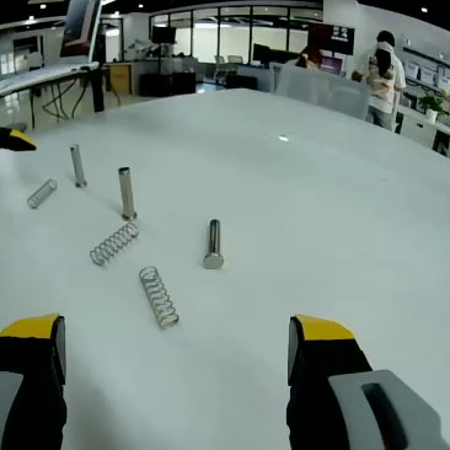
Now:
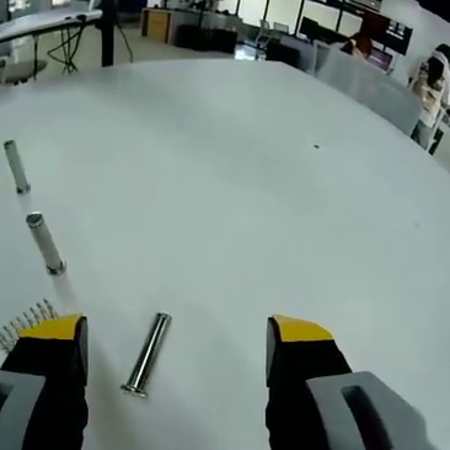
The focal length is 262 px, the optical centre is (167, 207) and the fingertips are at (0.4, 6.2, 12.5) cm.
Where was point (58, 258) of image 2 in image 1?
[132, 208]
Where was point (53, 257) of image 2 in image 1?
[129, 206]
